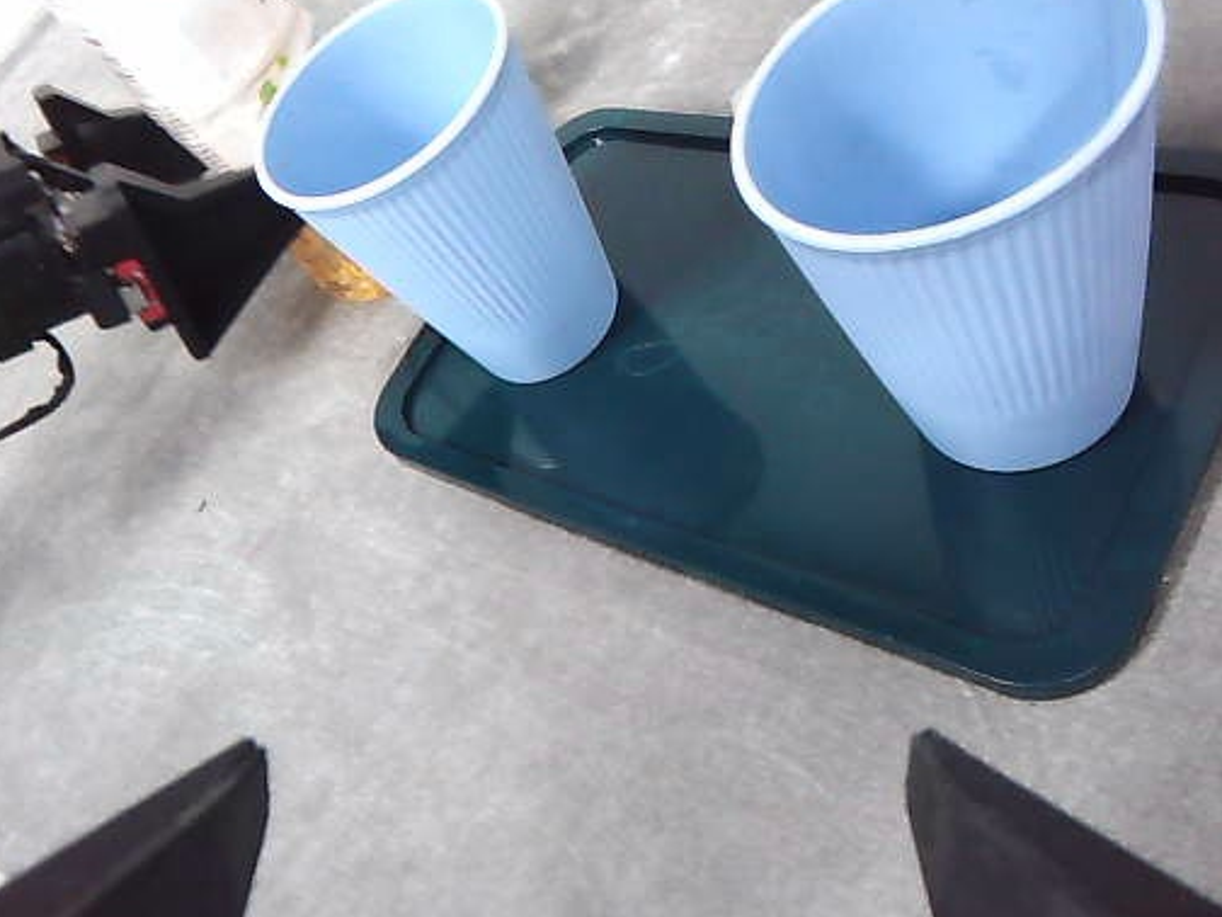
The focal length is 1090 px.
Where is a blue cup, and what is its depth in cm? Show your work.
Location: (510, 275)
Opposite edges: (348, 21), (504, 379)
Size in pixels = sqrt((504 - 348)^2 + (379 - 21)^2) = 391 px
Physical size: about 12.1 cm
Depth = focal length * physical size / size in pixels = 1090 * 12.1 / 391 = 33.7 cm
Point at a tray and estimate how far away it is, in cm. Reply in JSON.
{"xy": [726, 440], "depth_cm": 33.7}
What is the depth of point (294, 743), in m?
0.362
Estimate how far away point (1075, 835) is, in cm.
9.6
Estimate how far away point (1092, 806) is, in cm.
24.8
